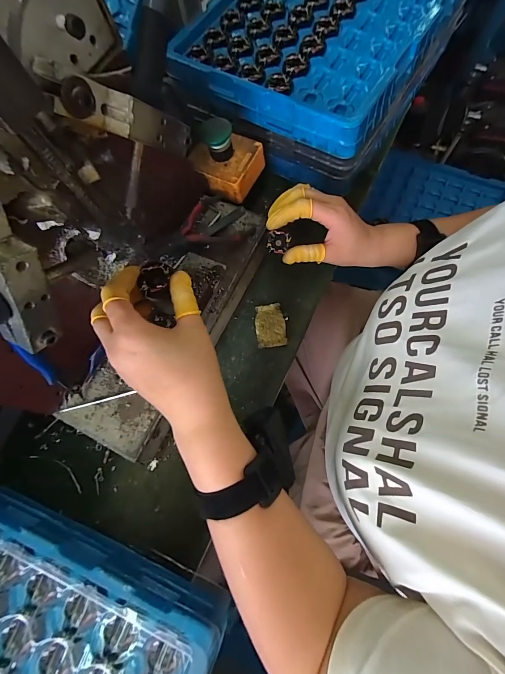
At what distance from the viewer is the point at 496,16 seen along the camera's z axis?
3.492 feet

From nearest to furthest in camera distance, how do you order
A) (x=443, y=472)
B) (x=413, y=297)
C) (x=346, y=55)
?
(x=443, y=472) < (x=413, y=297) < (x=346, y=55)

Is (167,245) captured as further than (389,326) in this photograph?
Yes

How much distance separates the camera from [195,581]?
318 mm

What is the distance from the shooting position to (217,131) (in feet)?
1.18

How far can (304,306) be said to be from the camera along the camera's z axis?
0.39 m

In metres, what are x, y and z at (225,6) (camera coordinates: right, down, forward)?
(-0.036, -0.441, 0.421)

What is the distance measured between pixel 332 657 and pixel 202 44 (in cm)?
62.2

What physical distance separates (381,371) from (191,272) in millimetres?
219

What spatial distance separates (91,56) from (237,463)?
262 mm

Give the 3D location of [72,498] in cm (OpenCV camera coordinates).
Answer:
(-19.0, 17.1, 36.1)

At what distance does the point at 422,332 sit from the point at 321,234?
0.536 feet

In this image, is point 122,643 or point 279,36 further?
point 279,36

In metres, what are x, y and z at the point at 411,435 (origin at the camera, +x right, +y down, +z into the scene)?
(0.110, 0.067, 0.219)

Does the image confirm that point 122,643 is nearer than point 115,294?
No

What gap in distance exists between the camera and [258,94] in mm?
362

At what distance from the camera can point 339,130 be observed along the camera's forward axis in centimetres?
33.5

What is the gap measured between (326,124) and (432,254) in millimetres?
183

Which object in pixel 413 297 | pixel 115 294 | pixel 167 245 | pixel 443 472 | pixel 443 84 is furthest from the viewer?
pixel 443 84

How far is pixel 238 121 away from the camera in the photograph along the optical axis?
0.41 metres

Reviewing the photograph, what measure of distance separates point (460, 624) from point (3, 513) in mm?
369

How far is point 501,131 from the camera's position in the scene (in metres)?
0.67

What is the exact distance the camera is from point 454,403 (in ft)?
0.68
